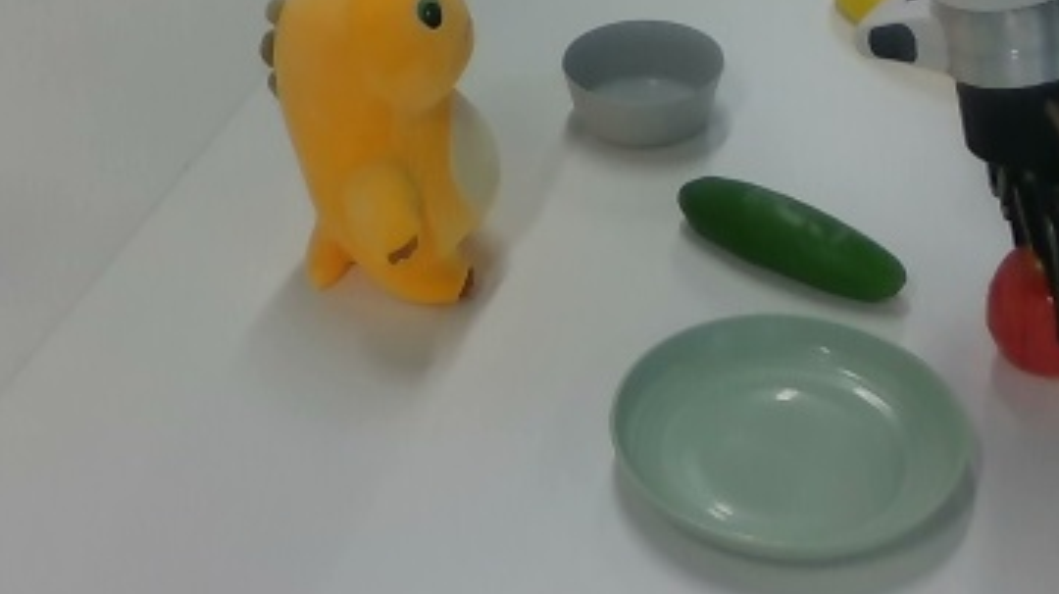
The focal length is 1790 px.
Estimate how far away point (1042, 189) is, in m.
0.98
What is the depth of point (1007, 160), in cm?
97.6
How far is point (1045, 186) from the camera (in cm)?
97.6
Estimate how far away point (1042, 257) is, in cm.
99.9
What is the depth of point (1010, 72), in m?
0.94
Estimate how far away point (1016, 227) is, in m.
1.08
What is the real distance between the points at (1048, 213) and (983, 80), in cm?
8.9
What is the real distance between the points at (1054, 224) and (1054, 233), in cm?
0.6
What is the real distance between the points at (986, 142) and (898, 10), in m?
0.09
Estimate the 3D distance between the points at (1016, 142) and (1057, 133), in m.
0.02
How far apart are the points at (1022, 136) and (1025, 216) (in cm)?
5.7
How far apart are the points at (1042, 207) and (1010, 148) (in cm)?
4.0
